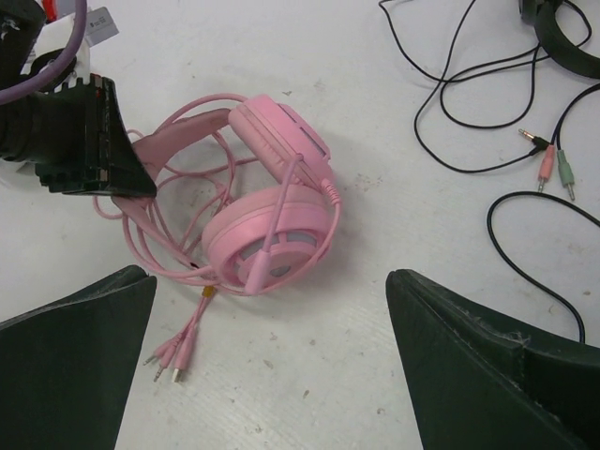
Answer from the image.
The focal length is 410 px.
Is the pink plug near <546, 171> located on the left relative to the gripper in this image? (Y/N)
N
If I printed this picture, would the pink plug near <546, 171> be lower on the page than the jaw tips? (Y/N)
N
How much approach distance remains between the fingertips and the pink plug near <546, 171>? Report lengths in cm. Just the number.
17.8
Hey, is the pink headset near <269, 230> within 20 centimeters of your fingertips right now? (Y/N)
Y
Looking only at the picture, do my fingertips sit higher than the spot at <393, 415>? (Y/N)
Y
